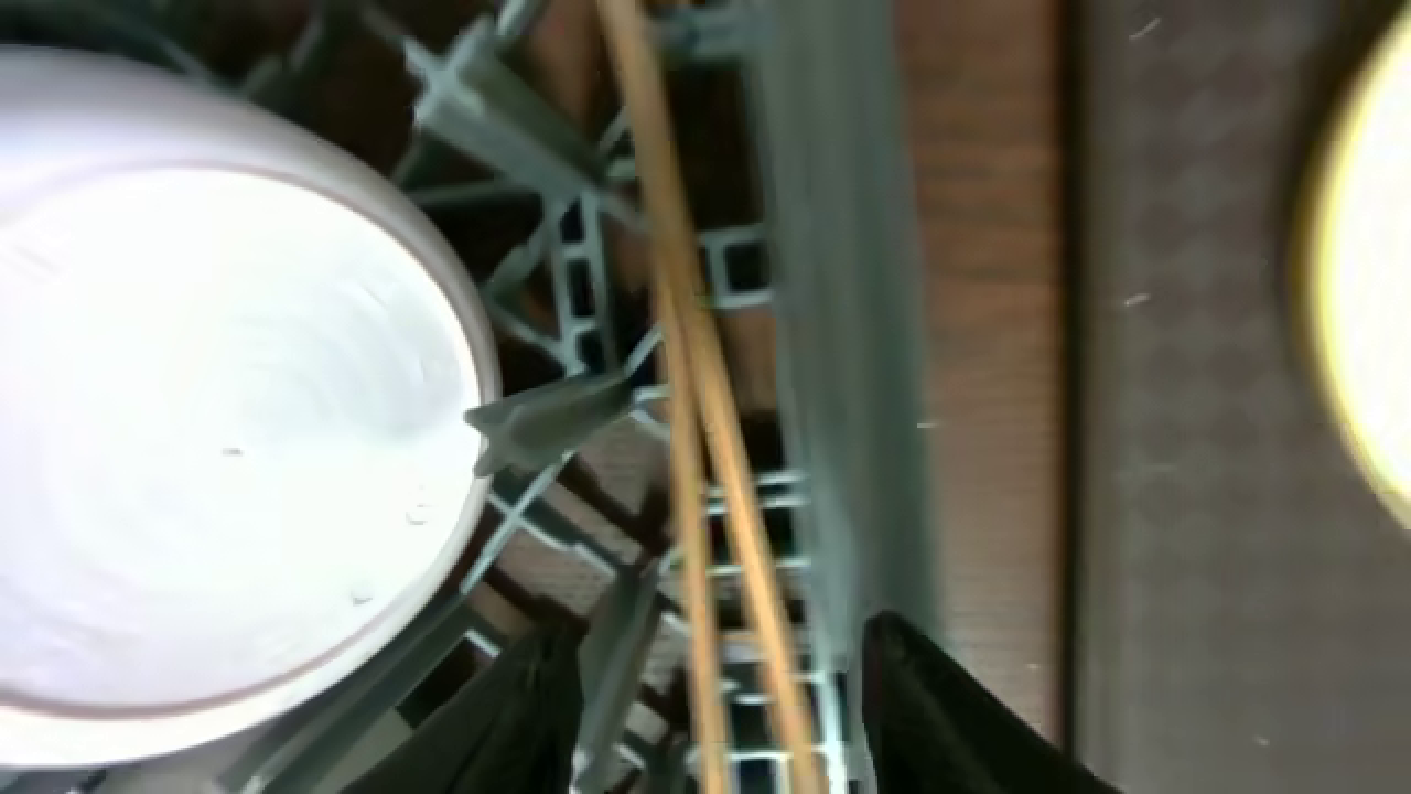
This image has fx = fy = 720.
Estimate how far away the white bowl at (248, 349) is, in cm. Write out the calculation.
Actual span ≈ 9.9 cm
Edges: (249, 106), (249, 726)
Apparent span = 726 − 106 = 620 px
Distance from the camera = focal length × actual span / apparent span = 720 × 9.9 / 620 = 11.5 cm
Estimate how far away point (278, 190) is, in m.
0.11
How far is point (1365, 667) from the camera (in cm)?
18.9
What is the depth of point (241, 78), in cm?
18.7
